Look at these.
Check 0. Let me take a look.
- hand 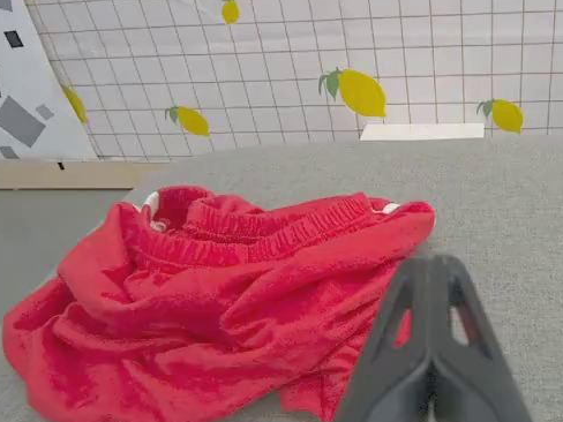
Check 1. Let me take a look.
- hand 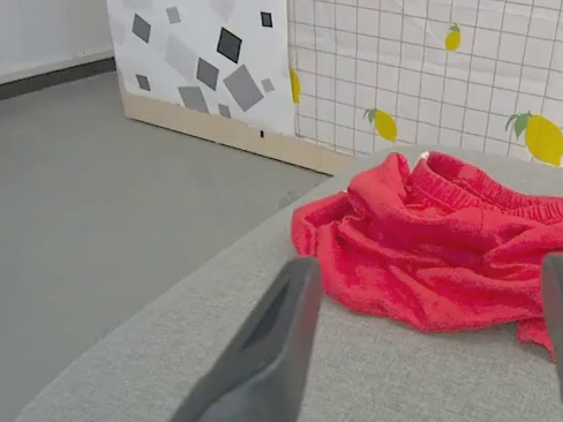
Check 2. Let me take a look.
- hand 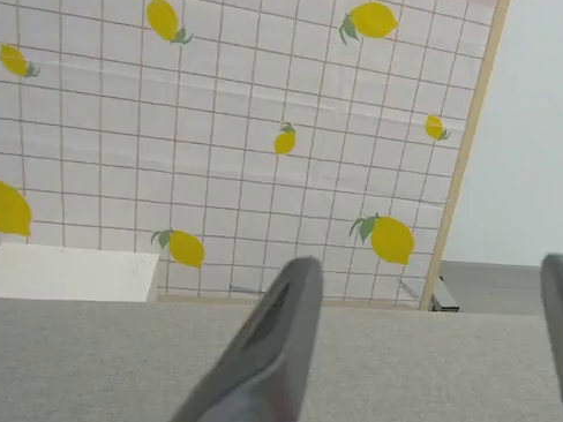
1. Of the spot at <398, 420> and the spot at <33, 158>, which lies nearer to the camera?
The spot at <398, 420>
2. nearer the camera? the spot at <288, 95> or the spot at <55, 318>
The spot at <55, 318>
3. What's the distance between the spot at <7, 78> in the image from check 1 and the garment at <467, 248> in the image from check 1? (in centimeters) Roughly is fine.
~183 cm
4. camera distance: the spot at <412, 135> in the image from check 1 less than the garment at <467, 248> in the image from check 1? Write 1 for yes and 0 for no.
0
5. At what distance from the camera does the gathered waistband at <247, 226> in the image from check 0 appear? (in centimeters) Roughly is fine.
~34 cm
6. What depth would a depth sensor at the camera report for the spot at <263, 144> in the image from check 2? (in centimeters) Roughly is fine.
~89 cm
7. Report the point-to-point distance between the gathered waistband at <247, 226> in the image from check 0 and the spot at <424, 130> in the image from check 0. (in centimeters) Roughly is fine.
~71 cm
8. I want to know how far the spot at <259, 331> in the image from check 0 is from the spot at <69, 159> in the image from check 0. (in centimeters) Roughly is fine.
~113 cm
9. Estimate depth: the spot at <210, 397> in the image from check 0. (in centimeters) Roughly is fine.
~28 cm
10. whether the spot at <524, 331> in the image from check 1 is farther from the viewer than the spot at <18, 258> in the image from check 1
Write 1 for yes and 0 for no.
0
